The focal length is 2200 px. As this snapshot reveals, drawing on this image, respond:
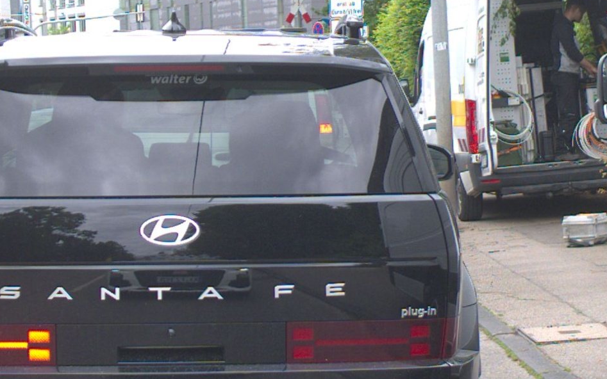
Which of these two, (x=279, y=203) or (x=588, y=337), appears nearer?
(x=279, y=203)

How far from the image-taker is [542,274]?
57.9 feet

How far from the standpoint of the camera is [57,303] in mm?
6151

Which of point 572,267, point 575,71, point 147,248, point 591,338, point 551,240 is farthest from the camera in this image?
point 575,71

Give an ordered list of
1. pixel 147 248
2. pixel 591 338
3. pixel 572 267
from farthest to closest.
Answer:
pixel 572 267, pixel 591 338, pixel 147 248

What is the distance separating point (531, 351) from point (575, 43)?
10792mm

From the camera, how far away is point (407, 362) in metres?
6.11

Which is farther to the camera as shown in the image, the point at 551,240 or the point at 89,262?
the point at 551,240

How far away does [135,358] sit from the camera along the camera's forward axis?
6158 mm

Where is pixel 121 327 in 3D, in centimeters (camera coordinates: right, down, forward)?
(-51, 39, 620)

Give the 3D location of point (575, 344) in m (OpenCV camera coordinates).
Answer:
(1.60, 0.91, 12.99)

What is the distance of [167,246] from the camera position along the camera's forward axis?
249 inches

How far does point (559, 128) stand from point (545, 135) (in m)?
0.48

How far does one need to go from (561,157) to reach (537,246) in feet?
11.4

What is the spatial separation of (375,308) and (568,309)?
29.4 feet

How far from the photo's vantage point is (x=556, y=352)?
12785mm

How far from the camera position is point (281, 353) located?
242 inches

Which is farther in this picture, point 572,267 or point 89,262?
point 572,267

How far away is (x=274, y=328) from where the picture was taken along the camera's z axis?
603 centimetres

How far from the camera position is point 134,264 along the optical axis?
6103mm

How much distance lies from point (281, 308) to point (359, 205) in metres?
0.36

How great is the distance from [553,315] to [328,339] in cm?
864

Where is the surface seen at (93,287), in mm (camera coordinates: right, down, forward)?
(-591, 275, 6172)
